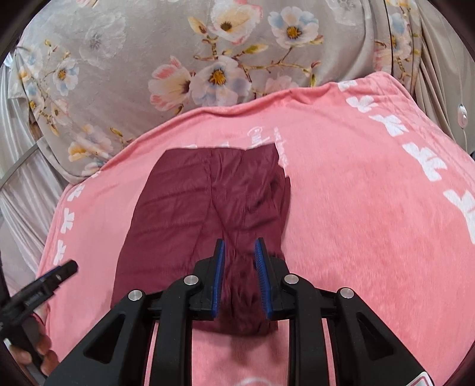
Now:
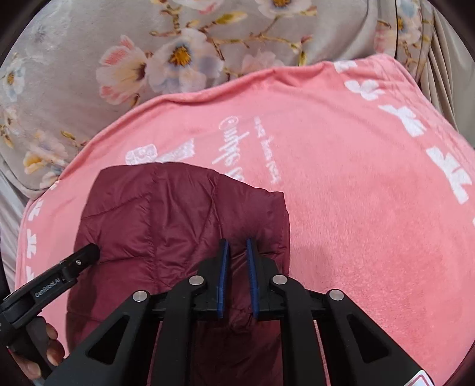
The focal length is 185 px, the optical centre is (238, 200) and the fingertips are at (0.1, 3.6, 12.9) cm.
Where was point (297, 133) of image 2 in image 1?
[302, 137]
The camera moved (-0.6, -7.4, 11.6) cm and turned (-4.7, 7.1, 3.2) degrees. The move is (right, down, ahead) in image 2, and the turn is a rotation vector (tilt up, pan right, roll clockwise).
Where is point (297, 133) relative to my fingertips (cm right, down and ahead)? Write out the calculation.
Same point in image 1: (302, 137)
Lens distortion: too large to triangulate
Depth ~ 27.8 cm
Right of the camera ~ 9.6 cm
Down from the camera ~ -10.8 cm
From the fingertips = (right, down, depth) - fingertips = (9.6, -10.8, 27.8) - (0.1, 3.6, 12.9) = (9.5, -14.4, 14.9) cm
Is that point where the fingertips would close? no
